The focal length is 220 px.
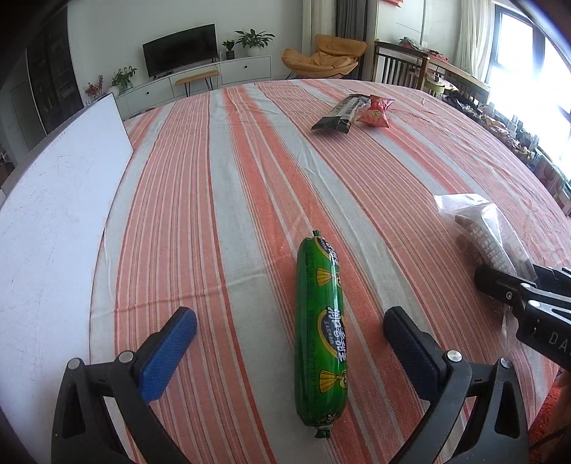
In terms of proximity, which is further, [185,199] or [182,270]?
[185,199]

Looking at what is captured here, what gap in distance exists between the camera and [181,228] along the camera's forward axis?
0.151 meters

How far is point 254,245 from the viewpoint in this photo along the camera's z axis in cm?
14.0

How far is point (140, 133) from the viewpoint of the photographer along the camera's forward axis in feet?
0.963

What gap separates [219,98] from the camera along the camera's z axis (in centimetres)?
36.5

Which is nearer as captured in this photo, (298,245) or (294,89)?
(298,245)

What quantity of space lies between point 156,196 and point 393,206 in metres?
0.206

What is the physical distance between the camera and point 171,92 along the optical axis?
1.905m

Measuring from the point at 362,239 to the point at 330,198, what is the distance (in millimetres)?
43

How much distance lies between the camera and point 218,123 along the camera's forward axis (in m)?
0.273

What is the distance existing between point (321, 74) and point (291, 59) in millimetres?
328

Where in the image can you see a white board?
(53, 214)

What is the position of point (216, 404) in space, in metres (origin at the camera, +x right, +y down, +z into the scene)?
(-0.034, 0.084, 0.079)

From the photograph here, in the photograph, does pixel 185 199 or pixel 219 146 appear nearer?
pixel 185 199

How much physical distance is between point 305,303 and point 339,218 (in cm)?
7.8

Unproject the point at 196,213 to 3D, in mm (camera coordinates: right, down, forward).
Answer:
(-69, -15, 160)

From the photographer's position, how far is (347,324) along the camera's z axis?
10.6 centimetres

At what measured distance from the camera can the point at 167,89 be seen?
6.135 feet
